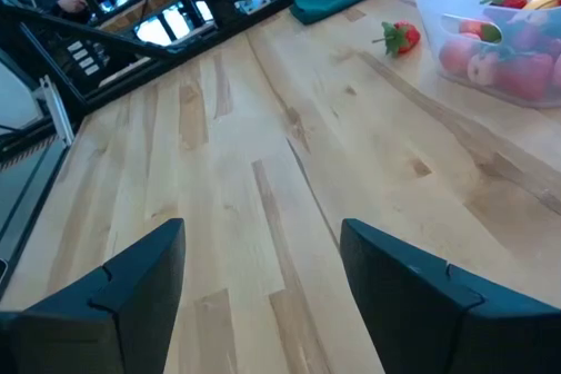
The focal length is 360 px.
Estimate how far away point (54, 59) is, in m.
0.743
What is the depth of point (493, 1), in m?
0.319
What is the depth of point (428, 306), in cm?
6.8
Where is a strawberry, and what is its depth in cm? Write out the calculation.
Position in the image: (401, 35)
Endpoints: (382, 23), (410, 49)
Size in pixels = √((410 - 382)² + (49 - 23)²) = 38 px
Real size ≈ 4.2 cm
Depth = focal length × real size / size in pixels = 360 × 4.2 / 38 = 39.8 cm
